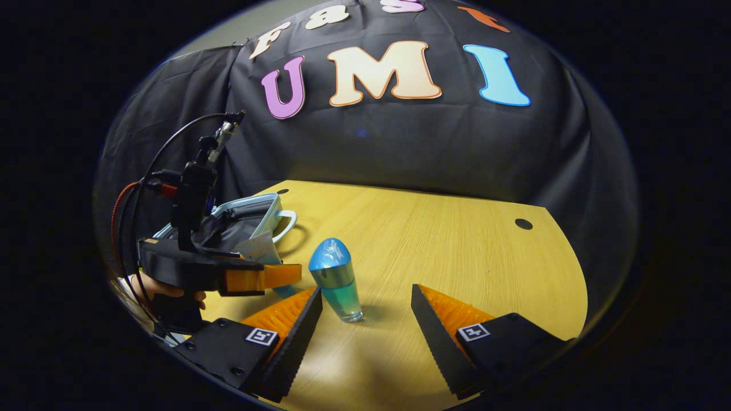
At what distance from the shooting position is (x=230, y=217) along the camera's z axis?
0.474 m

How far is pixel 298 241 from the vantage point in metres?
0.402

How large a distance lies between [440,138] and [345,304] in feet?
1.728

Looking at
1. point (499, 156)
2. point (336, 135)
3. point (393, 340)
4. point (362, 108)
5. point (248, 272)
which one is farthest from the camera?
point (336, 135)

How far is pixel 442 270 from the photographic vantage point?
28.3cm

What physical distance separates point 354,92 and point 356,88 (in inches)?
0.82

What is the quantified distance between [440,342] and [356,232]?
35.1 cm

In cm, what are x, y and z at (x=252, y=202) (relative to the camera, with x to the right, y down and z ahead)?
(-34.9, -3.1, 48.2)

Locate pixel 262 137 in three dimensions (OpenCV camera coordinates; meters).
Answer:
(-0.507, -0.414, 0.727)

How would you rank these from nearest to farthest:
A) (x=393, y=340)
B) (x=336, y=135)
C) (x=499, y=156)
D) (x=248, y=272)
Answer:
1. (x=248, y=272)
2. (x=393, y=340)
3. (x=499, y=156)
4. (x=336, y=135)

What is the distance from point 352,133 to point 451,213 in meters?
0.429

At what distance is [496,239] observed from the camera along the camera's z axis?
327mm

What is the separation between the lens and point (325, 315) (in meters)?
0.223

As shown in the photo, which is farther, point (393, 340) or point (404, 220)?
point (404, 220)

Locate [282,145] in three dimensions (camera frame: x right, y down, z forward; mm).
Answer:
(-369, -330, 705)

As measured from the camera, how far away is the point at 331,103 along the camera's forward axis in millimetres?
526

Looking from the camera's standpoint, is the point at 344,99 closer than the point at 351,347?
No

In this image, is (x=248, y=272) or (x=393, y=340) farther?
(x=393, y=340)

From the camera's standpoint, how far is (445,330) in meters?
0.075

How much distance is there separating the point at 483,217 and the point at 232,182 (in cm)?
130.3

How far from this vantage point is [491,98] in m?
0.338

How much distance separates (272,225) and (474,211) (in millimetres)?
530

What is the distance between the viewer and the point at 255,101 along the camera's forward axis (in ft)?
2.062
